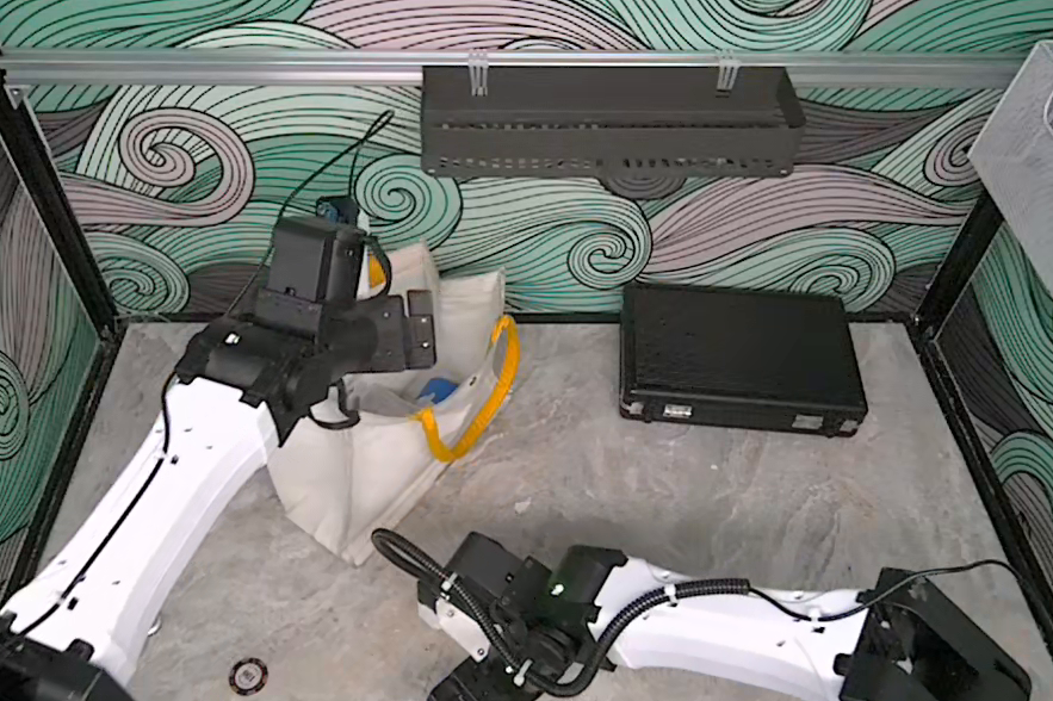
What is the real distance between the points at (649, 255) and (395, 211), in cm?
35.8
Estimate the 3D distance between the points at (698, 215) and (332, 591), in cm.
67.8
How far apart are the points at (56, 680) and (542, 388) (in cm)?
80.8
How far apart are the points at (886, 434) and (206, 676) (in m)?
0.867
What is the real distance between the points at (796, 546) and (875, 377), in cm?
31.5
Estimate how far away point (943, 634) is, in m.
0.486
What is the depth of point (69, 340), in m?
1.184
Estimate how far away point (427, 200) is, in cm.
114.4
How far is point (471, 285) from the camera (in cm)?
99.1
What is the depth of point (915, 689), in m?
0.459
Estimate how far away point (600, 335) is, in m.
1.225
